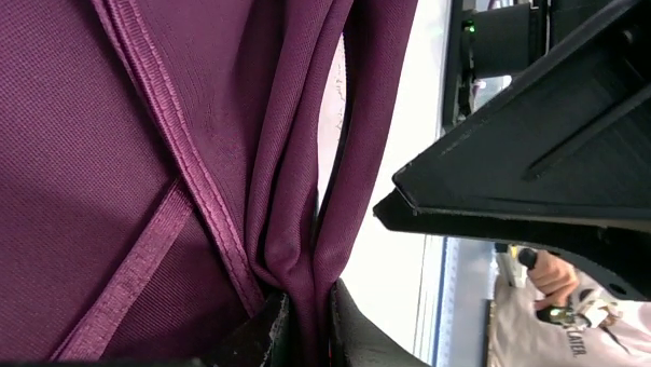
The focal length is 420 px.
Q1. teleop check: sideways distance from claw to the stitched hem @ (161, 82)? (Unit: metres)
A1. 0.032 metres left

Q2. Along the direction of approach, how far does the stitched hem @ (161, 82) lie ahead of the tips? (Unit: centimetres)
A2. 0.5 centimetres

